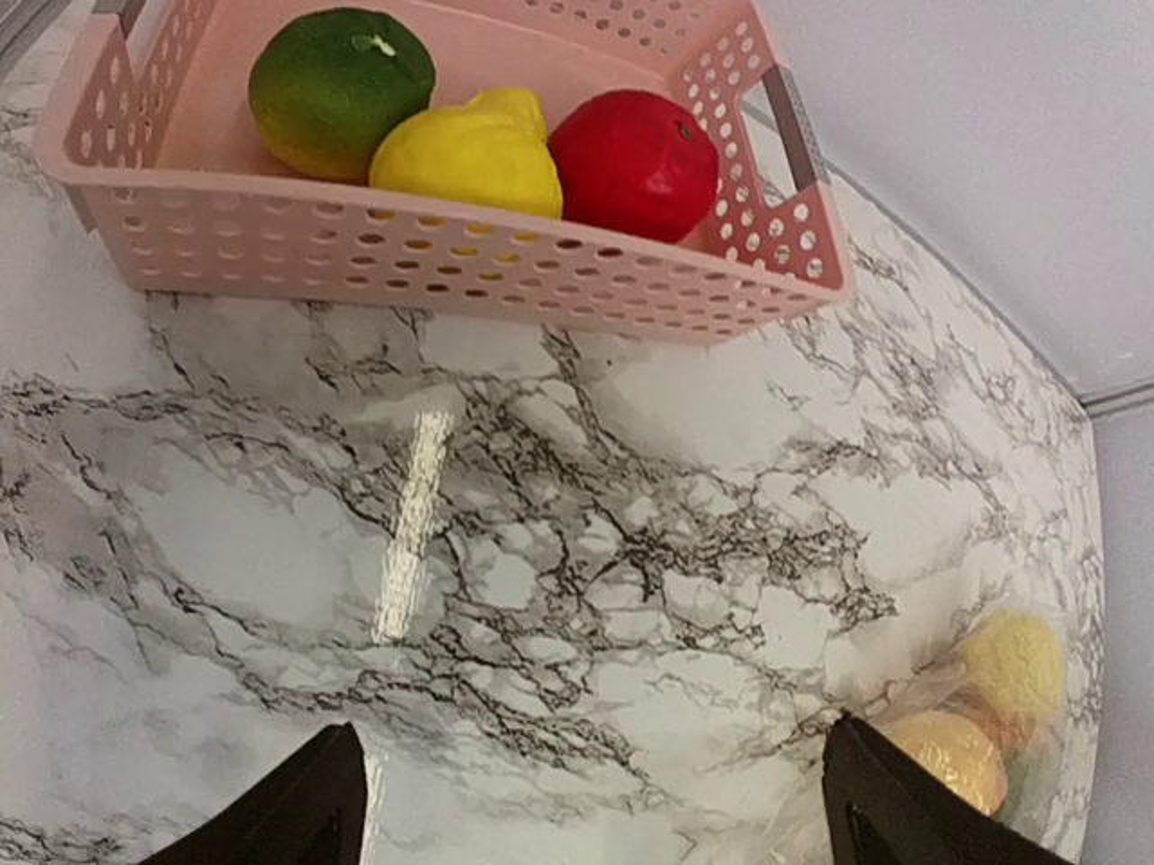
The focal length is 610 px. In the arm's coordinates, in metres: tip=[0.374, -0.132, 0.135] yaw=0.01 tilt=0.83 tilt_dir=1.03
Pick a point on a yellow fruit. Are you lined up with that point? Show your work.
Yellow fruit: at (943, 743)
Where the gripper would land, going straight down: (417, 679)
Offset right in the picture ≈ 0.251 m
Offset up in the picture ≈ -0.060 m
Picture right, in the arm's axes = (cos(yaw), sin(yaw)) = (cos(0.01), sin(0.01)) = (1.000, 0.010)
Picture up, in the arm's axes = (-sin(yaw), cos(yaw)) = (-0.010, 1.000)
Move = offset right × picture right + offset up × picture up = 0.251 × (1.000, 0.010) + (-0.060) × (-0.010, 1.000) = (0.252, -0.057) m
Goal = tip + move = (0.374, -0.132) + (0.252, -0.057) = (0.626, -0.189) m
Distance to move = √(0.252² + (-0.057)²) = 0.258 m
Lined up (within 0.02 m)? 0.258 ≥ 0.02, so no
